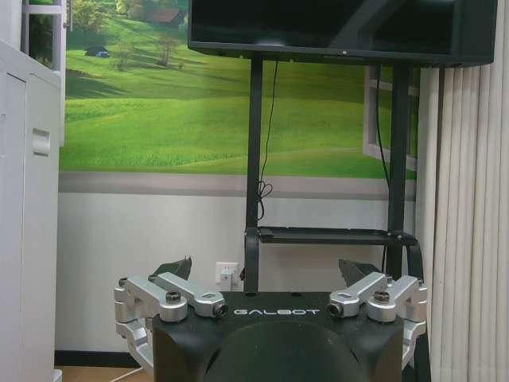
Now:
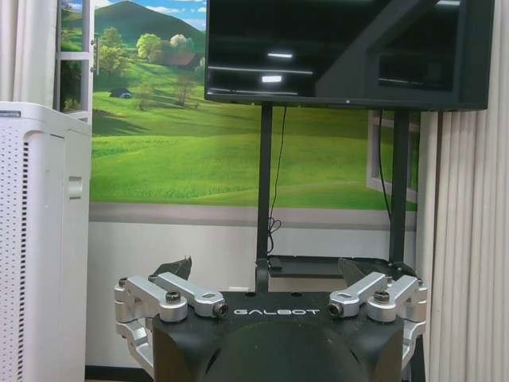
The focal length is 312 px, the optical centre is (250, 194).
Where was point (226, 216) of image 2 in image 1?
[213, 185]
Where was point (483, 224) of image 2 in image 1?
[488, 188]
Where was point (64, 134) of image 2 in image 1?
[25, 77]
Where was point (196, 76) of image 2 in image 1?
[179, 34]
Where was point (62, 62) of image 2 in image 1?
[31, 16]
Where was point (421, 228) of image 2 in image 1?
[421, 195]
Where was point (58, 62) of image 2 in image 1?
[26, 16]
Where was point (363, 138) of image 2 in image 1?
[359, 102]
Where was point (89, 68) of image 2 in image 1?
[61, 24]
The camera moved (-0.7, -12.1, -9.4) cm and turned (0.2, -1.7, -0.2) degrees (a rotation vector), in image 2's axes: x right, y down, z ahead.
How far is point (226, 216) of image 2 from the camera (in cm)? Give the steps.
Same point in image 1: (213, 185)
Lens distortion: small
Corrected for the turn = (213, 185) rotated by (-0.2, 1.7, 0.2) degrees = (222, 186)
Shift in y = 186 - 216 = -30 px
Pixels from centre = 186 - 194 = -8 px
Depth = (focal length * move down - pixels from centre * move ahead) / shift = (312 * (-12.1) - (-8) * (-9.4)) / (-30) = (-3775.2 - 75.2) / (-30) = -3850.4 / (-30) = 128.3 cm
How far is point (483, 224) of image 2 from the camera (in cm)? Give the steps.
Same point in image 1: (488, 188)
Lens distortion: small
Corrected for the turn = (488, 188) rotated by (-0.2, 1.7, 0.2) degrees = (503, 190)
Shift in y = 190 - 224 = -34 px
Pixels from centre = 190 - 194 = -4 px
Depth = (focal length * move down - pixels from centre * move ahead) / shift = (312 * (-12.1) - (-4) * (-9.4)) / (-34) = (-3775.2 - 37.6) / (-34) = -3812.8 / (-34) = 112.1 cm
